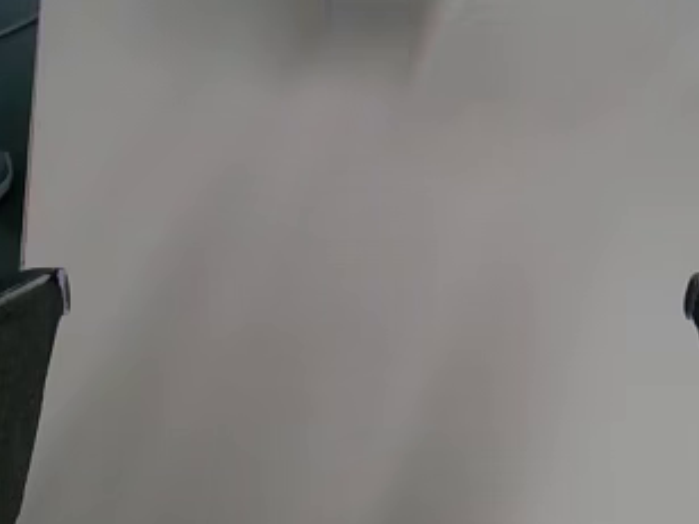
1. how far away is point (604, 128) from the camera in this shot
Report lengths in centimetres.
Approx. 25 centimetres.
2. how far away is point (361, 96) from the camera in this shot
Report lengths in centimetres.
Approx. 26 centimetres.
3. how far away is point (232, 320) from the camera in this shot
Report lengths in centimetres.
Approx. 22 centimetres.
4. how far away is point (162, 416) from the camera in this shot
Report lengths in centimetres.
Approx. 21 centimetres.
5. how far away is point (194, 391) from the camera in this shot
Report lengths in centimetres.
Approx. 21 centimetres.
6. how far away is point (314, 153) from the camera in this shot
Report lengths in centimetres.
Approx. 25 centimetres.
